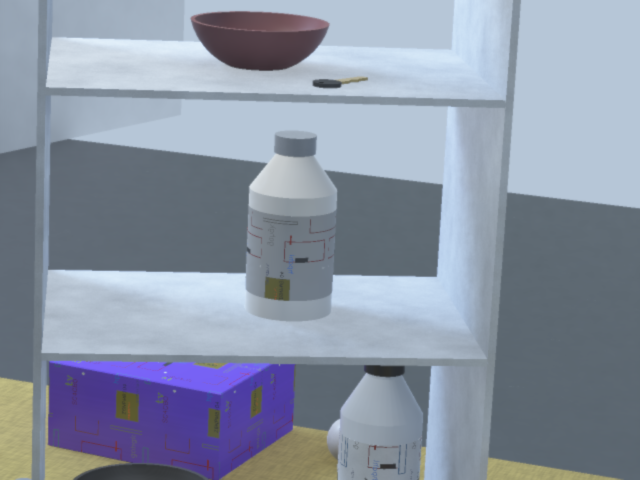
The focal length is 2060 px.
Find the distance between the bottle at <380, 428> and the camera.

In camera coordinates, the bottle at <380, 428> has a depth of 1.49 metres.

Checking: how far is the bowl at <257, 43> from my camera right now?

The distance between the lens and the bowl at <257, 43> is 1.40 metres.

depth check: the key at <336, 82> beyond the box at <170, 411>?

Nope

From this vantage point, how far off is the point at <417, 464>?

The point at <417, 464> is at a depth of 1.51 metres.

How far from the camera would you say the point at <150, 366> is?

From where the picture was taken, the point at <150, 366> is about 1.71 metres away.

